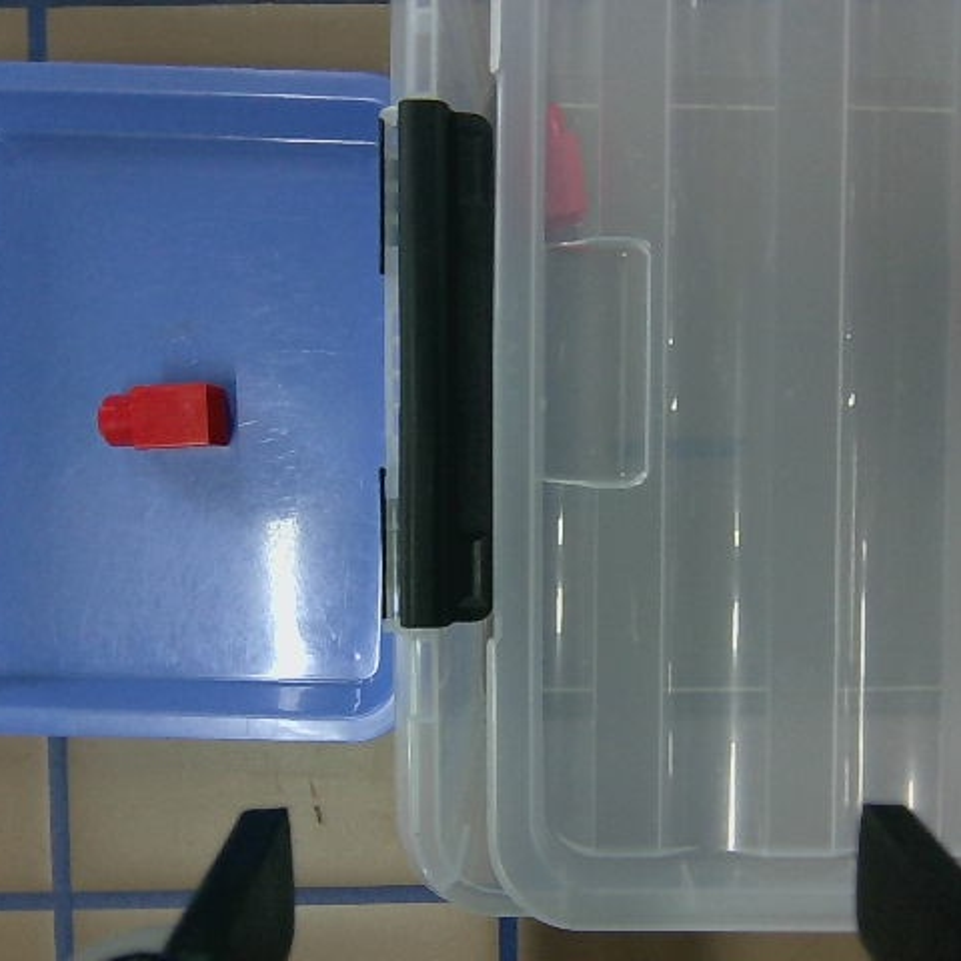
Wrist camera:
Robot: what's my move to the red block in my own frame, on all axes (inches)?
7.2 inches left, 2.3 inches up, 12.0 inches forward
